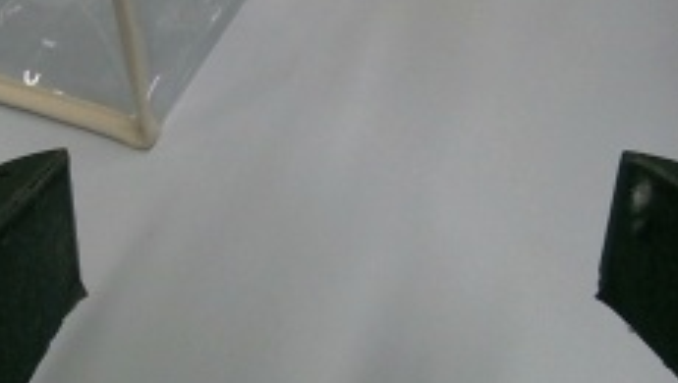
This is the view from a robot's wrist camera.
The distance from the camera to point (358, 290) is 22 centimetres.
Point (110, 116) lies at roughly 25 centimetres from the camera.
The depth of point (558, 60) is 29 centimetres.
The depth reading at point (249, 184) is 24 centimetres.
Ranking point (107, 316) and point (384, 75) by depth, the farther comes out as point (384, 75).
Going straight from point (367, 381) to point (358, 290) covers 3 centimetres.
